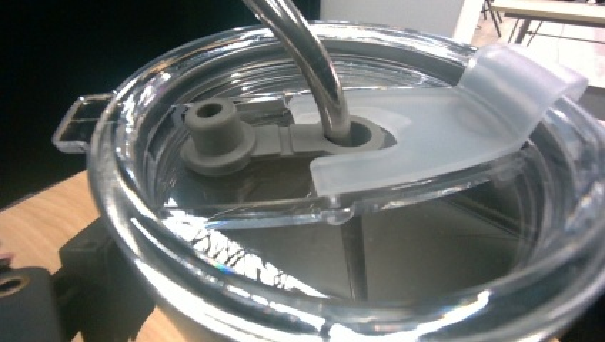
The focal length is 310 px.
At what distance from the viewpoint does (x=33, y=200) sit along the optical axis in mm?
459

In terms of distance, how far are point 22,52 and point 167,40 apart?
0.230 meters

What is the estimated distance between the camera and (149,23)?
57.8 centimetres

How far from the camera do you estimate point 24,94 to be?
1.596ft

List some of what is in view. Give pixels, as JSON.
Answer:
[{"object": "clear lid", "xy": [336, 177]}, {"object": "grey stopper", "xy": [214, 134]}, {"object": "bent metal straw", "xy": [307, 64]}]

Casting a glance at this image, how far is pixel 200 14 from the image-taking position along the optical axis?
2.117ft

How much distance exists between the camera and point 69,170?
0.574 m

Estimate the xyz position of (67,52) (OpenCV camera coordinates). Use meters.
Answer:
(-0.384, -0.195, 0.504)

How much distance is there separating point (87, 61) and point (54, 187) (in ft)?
0.721

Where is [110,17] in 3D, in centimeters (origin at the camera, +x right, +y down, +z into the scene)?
(-32.9, -26.3, 52.9)

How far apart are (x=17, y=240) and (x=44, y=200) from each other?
7.6cm

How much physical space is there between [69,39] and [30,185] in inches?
10.35

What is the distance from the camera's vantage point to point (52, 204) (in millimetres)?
453

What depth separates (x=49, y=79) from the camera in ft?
1.641

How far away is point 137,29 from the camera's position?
56.7 cm
